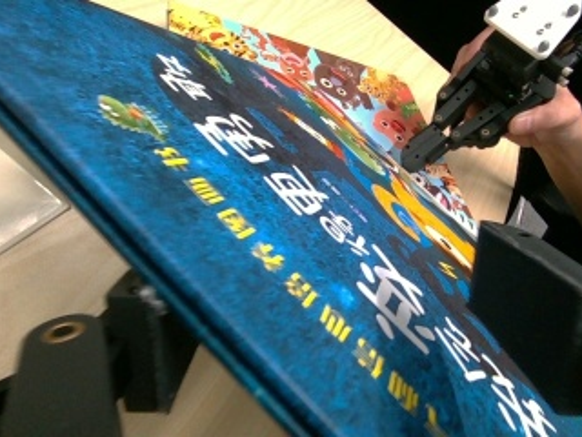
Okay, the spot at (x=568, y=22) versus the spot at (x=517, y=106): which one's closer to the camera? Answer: the spot at (x=568, y=22)
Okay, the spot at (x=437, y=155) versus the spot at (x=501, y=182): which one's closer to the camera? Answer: the spot at (x=437, y=155)
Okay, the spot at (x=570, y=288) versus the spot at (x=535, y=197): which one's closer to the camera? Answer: the spot at (x=570, y=288)
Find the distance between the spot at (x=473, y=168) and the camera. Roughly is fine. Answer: 455 millimeters
